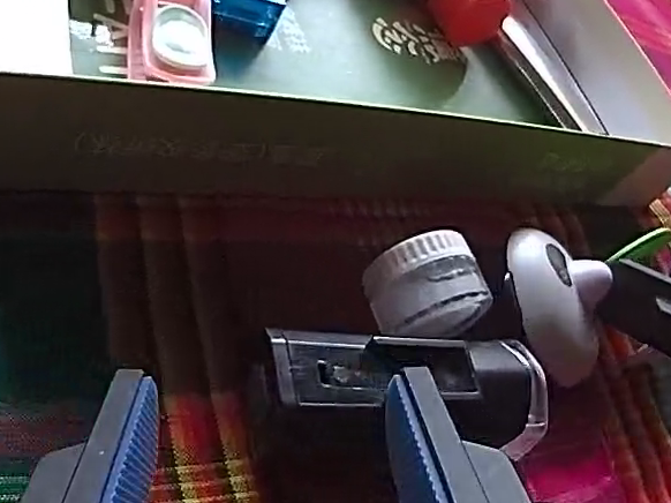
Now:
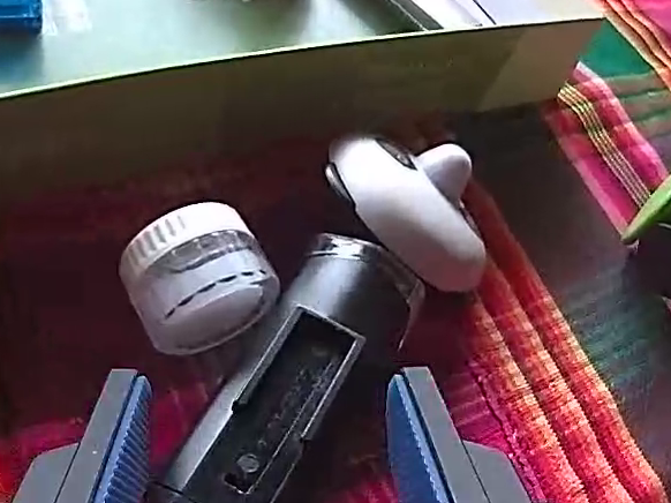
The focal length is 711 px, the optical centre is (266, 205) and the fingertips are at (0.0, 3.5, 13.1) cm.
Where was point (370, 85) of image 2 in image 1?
[544, 166]
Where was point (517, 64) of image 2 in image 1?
[636, 174]
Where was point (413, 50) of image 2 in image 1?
[584, 147]
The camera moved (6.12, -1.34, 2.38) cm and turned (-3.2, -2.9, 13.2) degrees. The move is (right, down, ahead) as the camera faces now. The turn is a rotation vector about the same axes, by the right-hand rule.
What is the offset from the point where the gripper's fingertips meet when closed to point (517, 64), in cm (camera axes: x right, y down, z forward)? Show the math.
In image 1: (636, 174)
Lens distortion: too large to triangulate
Depth by eye ≈ 19.0 cm
Right of the camera ≈ 7.1 cm
Down from the camera ≈ -4.0 cm
Offset = (right, down, depth) - fingertips = (7.1, -4.0, 19.0) - (0.0, 3.5, 13.1) = (7.1, -7.5, 5.9) cm
Would the fingertips close on that exact spot? no
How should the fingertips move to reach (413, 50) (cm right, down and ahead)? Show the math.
In image 1: (584, 147)
Lens distortion: too large to triangulate
Depth by eye ≈ 16.6 cm
Right of the camera = (x - centre x) * depth / focal length = (413 - 266) * 16.6 / 711 = 3.4 cm
Down from the camera = (y - centre y) * depth / focal length = (50 - 205) * 16.6 / 711 = -3.6 cm
Offset = (right, down, depth) - fingertips = (3.4, -3.6, 16.6) - (0.0, 3.5, 13.1) = (3.4, -7.1, 3.5) cm
Would the fingertips close on that exact spot? no
